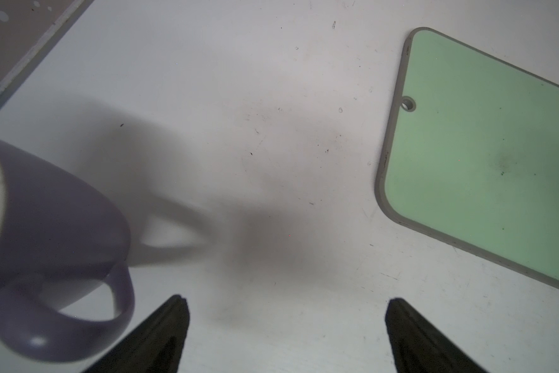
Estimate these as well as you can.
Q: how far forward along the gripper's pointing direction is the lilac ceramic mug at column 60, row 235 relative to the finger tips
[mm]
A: 11
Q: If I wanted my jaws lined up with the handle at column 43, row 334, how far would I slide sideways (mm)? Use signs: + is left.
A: 79
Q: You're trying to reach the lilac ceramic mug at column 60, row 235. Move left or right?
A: left
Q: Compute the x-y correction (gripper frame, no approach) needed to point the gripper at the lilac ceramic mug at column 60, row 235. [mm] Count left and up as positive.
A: 101, 29
